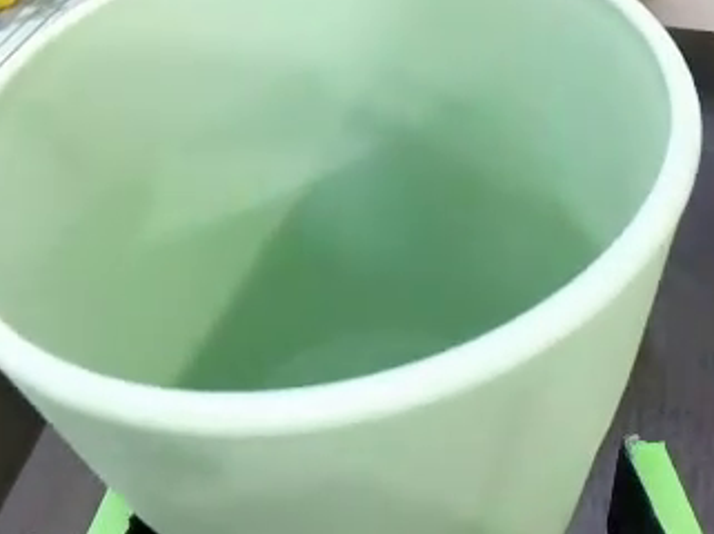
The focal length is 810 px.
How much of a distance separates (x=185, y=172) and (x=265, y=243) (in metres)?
0.022

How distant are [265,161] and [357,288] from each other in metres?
0.032

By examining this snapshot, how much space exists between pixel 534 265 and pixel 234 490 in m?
0.075

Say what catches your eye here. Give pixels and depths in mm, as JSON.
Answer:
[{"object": "green tumbler", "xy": [332, 301], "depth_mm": 147}]

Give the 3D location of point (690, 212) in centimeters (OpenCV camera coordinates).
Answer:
(12.6, -2.0, 28.8)

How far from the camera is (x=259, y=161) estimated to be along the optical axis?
0.125 meters

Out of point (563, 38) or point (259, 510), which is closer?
point (259, 510)

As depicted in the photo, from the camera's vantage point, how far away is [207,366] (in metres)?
0.135

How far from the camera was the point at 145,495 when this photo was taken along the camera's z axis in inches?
2.92

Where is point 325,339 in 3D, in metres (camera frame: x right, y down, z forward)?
(-0.006, 0.014, 0.151)

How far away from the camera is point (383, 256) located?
0.141 m

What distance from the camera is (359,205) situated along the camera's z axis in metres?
0.135

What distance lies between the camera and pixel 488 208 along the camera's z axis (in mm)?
127

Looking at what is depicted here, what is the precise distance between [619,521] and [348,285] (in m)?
0.064

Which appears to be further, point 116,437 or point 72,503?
point 72,503

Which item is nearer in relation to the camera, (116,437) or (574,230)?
(116,437)

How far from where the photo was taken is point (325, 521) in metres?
0.071

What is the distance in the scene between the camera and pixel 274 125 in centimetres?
12.3
